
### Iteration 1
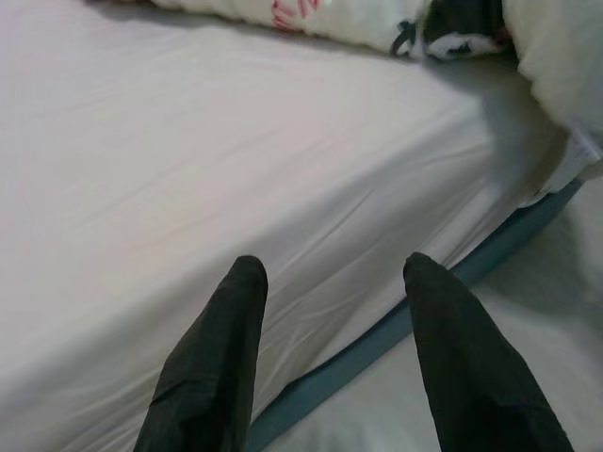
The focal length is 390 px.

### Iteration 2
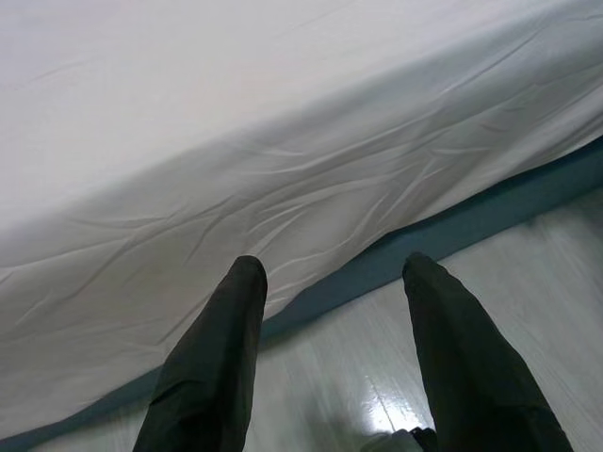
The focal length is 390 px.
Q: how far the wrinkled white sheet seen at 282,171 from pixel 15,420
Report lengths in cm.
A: 31.8 cm
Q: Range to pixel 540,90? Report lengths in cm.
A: 28.7 cm
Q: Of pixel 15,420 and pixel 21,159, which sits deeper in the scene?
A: pixel 15,420
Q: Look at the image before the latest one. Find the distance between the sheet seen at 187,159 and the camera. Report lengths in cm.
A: 26.4 cm
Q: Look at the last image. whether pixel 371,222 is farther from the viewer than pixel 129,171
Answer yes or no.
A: yes
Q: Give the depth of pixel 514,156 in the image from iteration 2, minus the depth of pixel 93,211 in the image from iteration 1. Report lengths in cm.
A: 10.0 cm
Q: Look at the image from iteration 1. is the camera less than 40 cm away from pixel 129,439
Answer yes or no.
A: yes
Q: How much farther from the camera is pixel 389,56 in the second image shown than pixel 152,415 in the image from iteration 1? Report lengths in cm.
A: 18.7 cm
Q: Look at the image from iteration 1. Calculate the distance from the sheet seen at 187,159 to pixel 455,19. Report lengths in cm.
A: 22.0 cm
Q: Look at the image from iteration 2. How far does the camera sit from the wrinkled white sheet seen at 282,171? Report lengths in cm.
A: 25.4 cm
